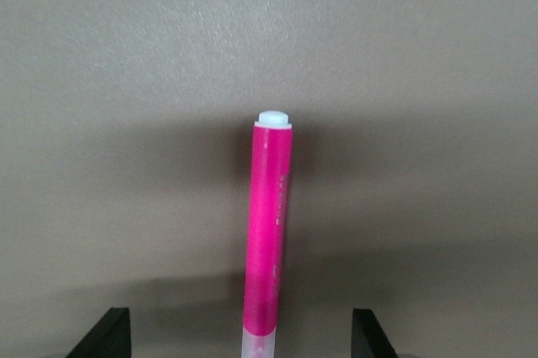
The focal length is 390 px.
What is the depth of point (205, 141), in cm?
16.0
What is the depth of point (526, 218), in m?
0.170
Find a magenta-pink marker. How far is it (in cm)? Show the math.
Location: (273, 127)
Edges: (247, 256), (281, 258)
Apparent size = √((281 − 247)² + (258 − 256)²) = 34 px
Actual size ≈ 1.4 cm
Depth = focal length × actual size / apparent size = 390 × 1.4 / 34 = 16.1 cm
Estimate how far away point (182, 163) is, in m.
0.162
